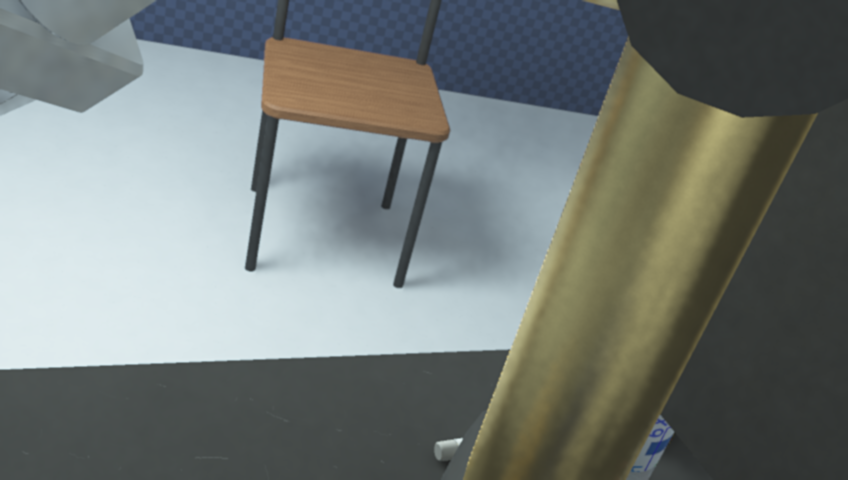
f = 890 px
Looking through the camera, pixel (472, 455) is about 42 centimeters away.
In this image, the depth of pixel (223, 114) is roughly 285 centimeters.
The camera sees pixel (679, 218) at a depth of 31 centimeters.
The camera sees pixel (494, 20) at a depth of 329 centimeters.
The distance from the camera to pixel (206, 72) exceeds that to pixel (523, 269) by 58 centimeters.
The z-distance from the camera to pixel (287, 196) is 253 centimeters.
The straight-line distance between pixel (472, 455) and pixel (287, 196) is 216 centimeters.
